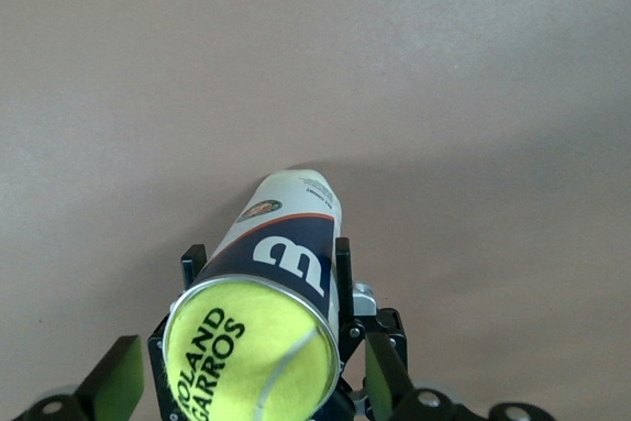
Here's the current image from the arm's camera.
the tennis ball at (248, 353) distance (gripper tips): 0.6 in.
